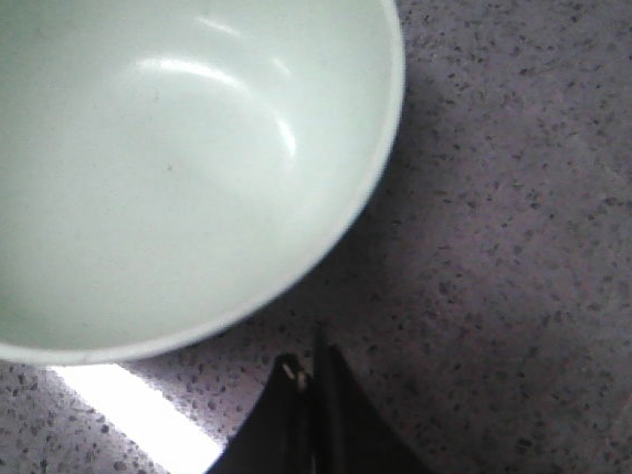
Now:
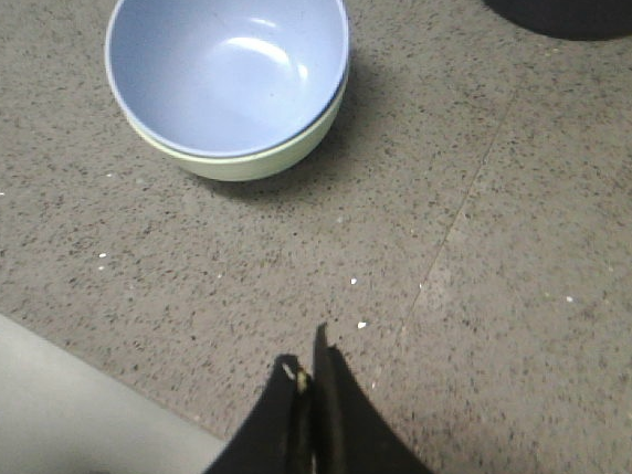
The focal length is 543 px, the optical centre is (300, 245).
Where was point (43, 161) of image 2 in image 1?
out of view
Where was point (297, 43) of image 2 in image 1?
[289, 26]
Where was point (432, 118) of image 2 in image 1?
[549, 234]
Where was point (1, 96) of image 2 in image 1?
out of view
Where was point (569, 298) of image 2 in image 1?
out of view
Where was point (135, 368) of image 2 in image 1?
out of view
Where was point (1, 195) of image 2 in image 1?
out of view
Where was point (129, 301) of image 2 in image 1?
out of view
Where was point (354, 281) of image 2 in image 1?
out of view
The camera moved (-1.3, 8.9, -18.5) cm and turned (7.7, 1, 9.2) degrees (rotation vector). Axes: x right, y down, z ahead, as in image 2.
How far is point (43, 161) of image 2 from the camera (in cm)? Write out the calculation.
In image 1: out of view, so can't triangulate
Depth ≈ 36.5 cm
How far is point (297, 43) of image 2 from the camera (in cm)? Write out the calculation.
In image 1: (289, 26)
Lens distortion: small
With the camera's turn undone = (289, 26) rotated by (-7.7, -1, -9.2) degrees = (252, 112)
Parallax in y = 112 − 43 = 69 px
Pixels from centre = 112 − 245 = -133 px
Depth = (focal length × move down − pixels from centre × move ahead) ÷ parallax = (543 × 8.9 − (-133) × (-18.5)) ÷ 69 = (4832.7 − 2460.5) ÷ 69 = 2372.2 ÷ 69 = 34.4 cm
